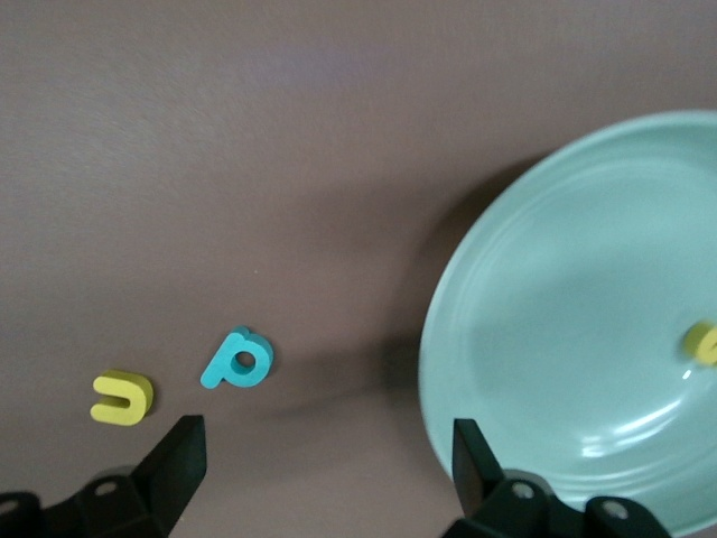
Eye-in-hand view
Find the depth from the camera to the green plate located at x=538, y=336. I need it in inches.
8.0in.
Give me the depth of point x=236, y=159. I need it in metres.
0.180m.
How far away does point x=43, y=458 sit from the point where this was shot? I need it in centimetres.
21.1cm.
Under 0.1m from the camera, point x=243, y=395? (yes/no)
No.
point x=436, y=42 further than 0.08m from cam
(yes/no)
Yes.
